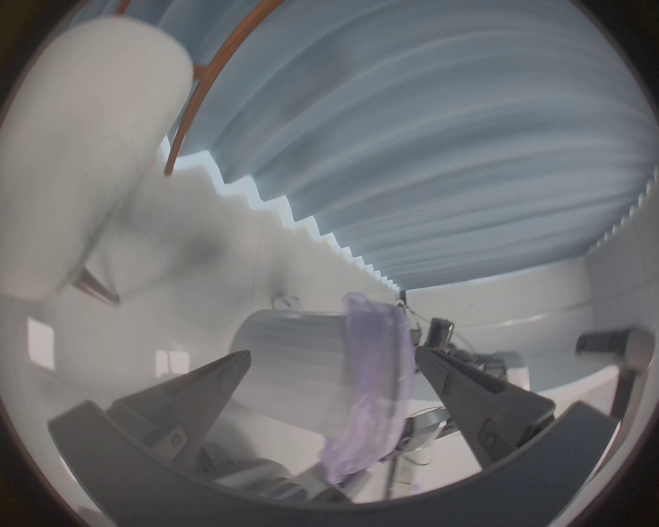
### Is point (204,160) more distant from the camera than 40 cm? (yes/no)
yes

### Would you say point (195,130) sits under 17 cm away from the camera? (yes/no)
no

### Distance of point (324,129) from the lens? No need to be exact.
44 cm

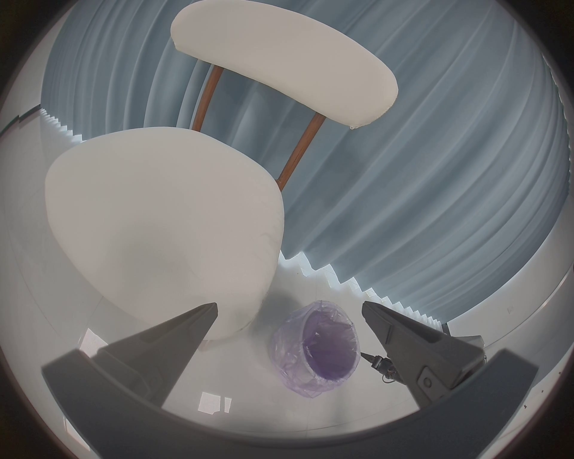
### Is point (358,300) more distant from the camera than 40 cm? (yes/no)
yes

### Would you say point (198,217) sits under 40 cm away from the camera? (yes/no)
yes

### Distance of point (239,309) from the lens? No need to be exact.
13 cm

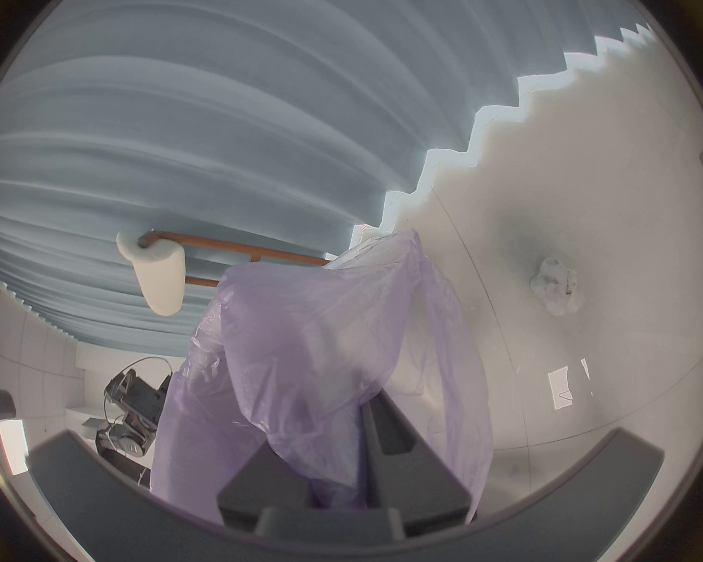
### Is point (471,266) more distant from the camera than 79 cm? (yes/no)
no

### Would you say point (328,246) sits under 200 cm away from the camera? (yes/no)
yes

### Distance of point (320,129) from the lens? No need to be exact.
35 cm

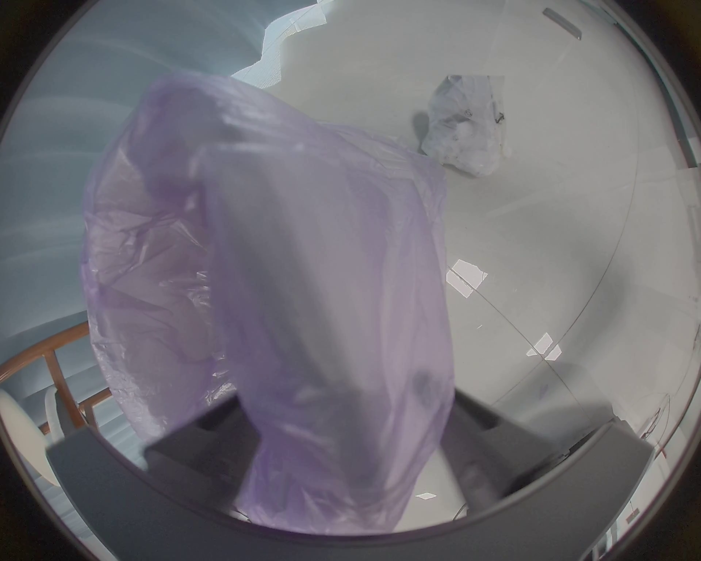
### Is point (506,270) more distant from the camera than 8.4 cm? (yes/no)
yes

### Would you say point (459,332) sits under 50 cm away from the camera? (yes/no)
yes

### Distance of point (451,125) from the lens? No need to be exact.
15 cm

